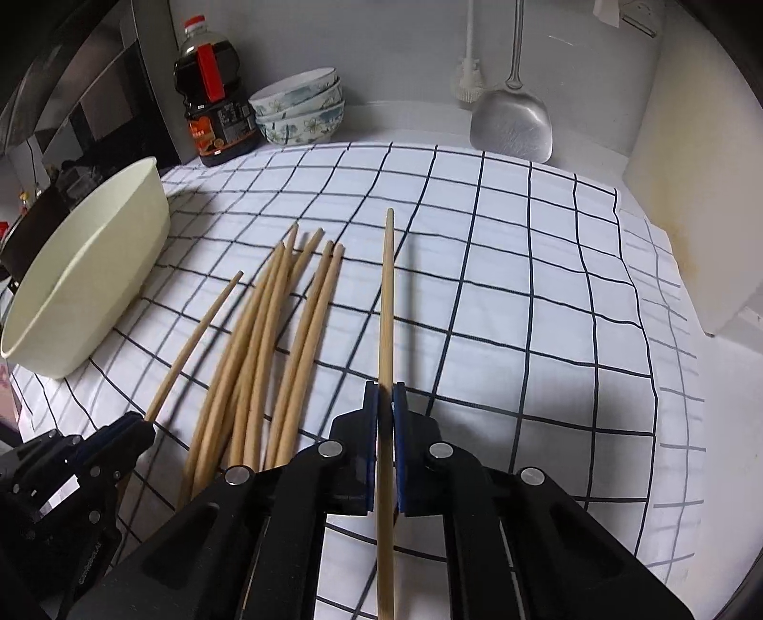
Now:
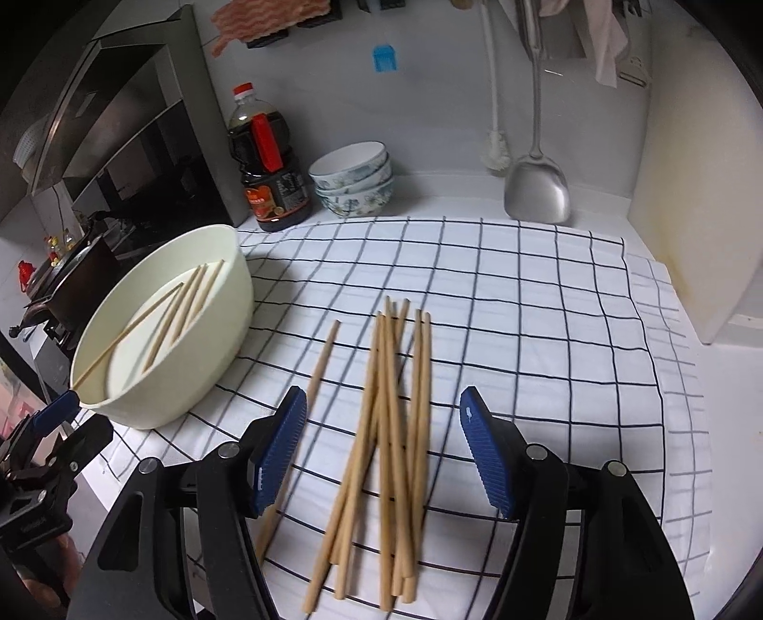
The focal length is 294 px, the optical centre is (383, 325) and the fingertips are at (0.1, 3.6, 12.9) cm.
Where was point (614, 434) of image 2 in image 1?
[585, 439]
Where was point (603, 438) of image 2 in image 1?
[568, 442]
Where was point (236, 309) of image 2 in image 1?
[136, 248]
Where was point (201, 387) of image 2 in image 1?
[95, 332]
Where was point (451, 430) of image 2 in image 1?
[336, 404]
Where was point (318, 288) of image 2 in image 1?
[232, 219]
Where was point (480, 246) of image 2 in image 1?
[429, 174]
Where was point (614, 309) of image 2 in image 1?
[599, 267]
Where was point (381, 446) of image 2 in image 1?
[238, 412]
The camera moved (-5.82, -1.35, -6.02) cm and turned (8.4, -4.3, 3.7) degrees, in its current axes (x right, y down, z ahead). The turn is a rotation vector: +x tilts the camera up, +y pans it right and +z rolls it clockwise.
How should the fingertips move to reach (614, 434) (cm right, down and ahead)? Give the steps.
Same point in image 1: (585, 439)
Lens distortion: too large to triangulate
Depth by eye ≈ 16.1 cm
Right of the camera ≈ 17.7 cm
Down from the camera ≈ 8.3 cm
Offset = (right, down, depth) - fingertips = (17.7, 8.3, 16.1) - (0.1, 3.6, 12.9) = (17.6, 4.7, 3.2) cm
Between the fingers? no
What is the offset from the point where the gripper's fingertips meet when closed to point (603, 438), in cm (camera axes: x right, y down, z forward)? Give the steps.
Same point in image 1: (568, 442)
Lens distortion: too large to triangulate
Depth by eye ≈ 16.2 cm
Right of the camera ≈ 16.5 cm
Down from the camera ≈ 8.4 cm
Offset = (right, down, depth) - fingertips = (16.5, 8.4, 16.2) - (0.1, 3.6, 12.9) = (16.4, 4.8, 3.3) cm
Between the fingers? no
